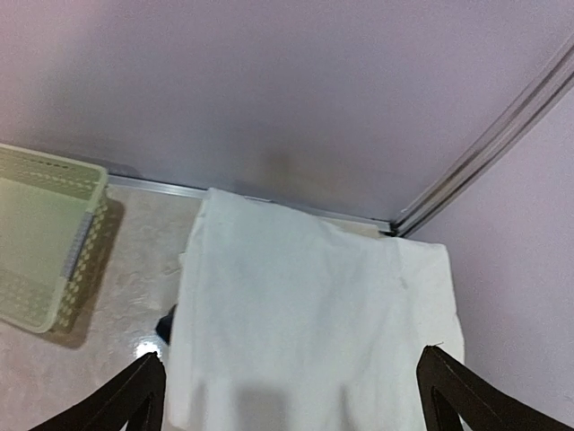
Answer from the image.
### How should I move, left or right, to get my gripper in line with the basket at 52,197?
left

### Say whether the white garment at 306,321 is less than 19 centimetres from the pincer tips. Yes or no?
yes

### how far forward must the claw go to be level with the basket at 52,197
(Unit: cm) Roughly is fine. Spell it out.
twenty-eight centimetres

